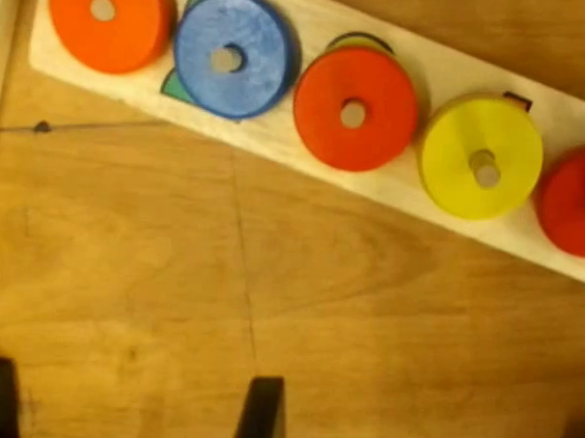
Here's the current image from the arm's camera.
Question: please estimate depth for the round yellow block at (480,153)
Round it.
Answer: About 22 centimetres

Question: narrower than 2.2 centimetres, the round yellow block at (480,153)? Write 1 for yes and 0 for no.
Answer: 0

